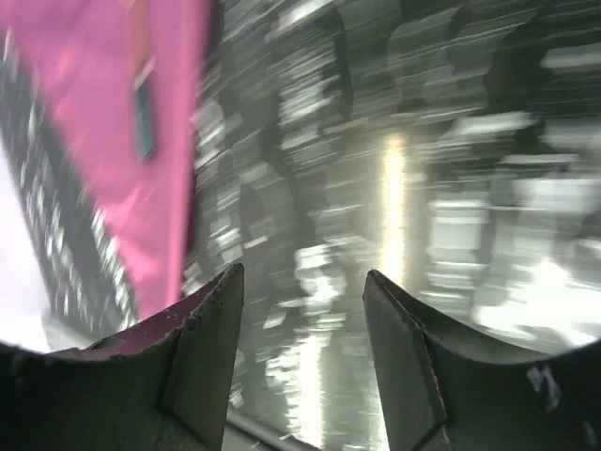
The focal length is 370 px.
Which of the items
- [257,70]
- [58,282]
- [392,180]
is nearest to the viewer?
[392,180]

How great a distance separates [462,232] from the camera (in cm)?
21.2

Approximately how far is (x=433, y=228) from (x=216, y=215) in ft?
0.608

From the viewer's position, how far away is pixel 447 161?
0.673 ft

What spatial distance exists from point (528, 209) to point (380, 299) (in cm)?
12.1

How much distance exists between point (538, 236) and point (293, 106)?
0.546 ft

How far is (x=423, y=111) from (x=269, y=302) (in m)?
0.198

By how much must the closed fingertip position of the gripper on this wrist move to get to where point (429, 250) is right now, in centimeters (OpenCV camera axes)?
(7.9, -0.7, 7.7)

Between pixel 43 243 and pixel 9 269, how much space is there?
126 millimetres

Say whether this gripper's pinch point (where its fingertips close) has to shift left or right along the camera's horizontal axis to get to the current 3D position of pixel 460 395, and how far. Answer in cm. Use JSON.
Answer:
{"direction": "right", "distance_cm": 2.7}

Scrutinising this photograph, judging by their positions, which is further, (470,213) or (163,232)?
(163,232)

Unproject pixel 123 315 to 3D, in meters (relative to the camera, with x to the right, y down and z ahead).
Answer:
(-0.237, 0.112, 0.479)

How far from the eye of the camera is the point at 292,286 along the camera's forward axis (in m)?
0.298

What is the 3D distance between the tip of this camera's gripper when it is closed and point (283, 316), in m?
0.174

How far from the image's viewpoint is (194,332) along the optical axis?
8.8 cm

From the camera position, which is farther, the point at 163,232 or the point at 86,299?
the point at 86,299

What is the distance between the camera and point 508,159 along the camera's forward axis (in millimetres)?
188

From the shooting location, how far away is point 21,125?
48.2cm

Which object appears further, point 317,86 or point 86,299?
point 86,299

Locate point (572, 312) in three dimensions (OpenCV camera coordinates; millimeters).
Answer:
(142, 44, 192)

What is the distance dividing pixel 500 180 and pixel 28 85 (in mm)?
522

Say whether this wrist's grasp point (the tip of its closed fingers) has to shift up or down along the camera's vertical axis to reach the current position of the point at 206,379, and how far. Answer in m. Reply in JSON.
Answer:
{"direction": "down", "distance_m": 0.021}

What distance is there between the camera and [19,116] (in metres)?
0.478

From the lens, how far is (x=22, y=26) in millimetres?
407

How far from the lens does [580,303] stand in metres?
0.189

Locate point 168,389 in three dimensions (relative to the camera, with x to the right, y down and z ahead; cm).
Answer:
(-2.7, 3.2, 7.2)

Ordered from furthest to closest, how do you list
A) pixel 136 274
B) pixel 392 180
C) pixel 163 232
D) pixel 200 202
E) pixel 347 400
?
pixel 136 274
pixel 163 232
pixel 200 202
pixel 347 400
pixel 392 180
